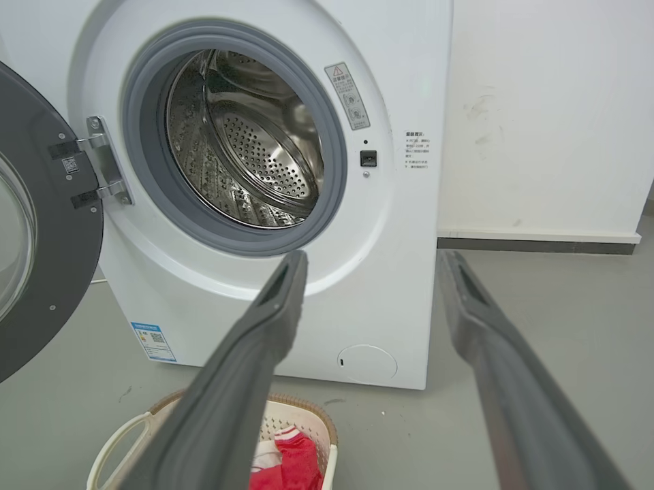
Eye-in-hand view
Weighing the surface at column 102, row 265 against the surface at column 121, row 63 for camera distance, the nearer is the surface at column 121, row 63.
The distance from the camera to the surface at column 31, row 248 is 482mm.
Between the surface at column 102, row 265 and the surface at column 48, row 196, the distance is 211mm.
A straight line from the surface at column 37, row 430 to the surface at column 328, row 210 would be 751mm long.
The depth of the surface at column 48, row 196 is 487mm.
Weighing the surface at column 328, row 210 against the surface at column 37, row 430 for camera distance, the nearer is the surface at column 328, row 210.
